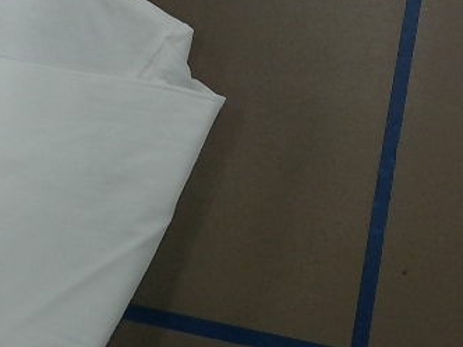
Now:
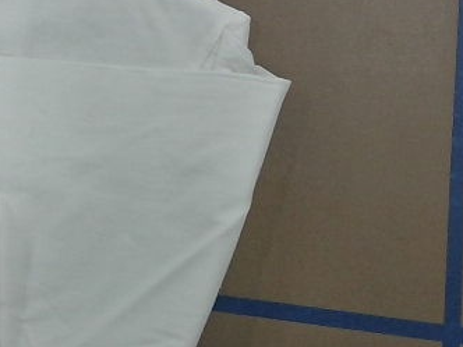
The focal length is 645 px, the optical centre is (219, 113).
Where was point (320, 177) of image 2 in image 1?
[244, 195]
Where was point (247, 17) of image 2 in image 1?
[190, 30]
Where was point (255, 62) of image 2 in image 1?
[193, 75]
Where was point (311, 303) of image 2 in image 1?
[222, 319]
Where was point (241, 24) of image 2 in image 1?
[183, 36]
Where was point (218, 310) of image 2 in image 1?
[129, 318]
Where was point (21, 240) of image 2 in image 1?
out of view
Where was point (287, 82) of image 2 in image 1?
[222, 99]
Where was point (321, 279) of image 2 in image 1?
[235, 297]
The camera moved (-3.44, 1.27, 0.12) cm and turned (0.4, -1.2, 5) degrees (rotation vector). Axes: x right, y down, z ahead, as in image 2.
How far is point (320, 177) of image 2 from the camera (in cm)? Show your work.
In image 1: (244, 195)
Lens distortion: small
With the camera's turn undone = (244, 195) rotated by (-0.4, 1.2, -5) degrees = (265, 197)
Shift in x = 265 - 320 = -55 px
Pixels from centre = 265 - 219 = 46 px
Depth = (focal length * move right - pixels from centre * move ahead) / shift = (645 * (-3.44) - 46 * 0.12) / (-55) = (-2218.8 - 5.52) / (-55) = -2224.32 / (-55) = 40.4 cm
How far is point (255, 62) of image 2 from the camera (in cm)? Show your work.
In image 1: (193, 75)
Lens distortion: small
With the camera's turn undone = (193, 75) rotated by (-0.4, 1.2, -5) degrees = (203, 81)
Shift in x = 203 - 255 = -52 px
Pixels from centre = 203 - 219 = -16 px
Depth = (focal length * move right - pixels from centre * move ahead) / shift = (645 * (-3.44) - (-16) * 0.12) / (-52) = (-2218.8 - (-1.92)) / (-52) = -2216.88 / (-52) = 42.6 cm
